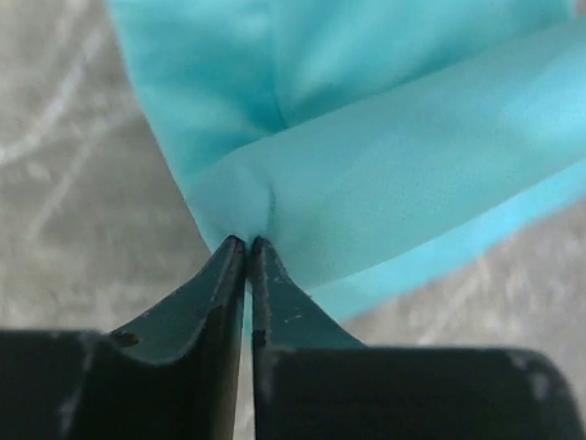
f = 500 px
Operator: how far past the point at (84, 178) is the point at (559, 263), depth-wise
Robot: 17.3 cm
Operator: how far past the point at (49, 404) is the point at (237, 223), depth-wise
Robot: 11.8 cm
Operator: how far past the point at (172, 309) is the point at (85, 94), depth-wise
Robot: 11.3 cm
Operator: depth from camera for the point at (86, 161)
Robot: 21.4 cm
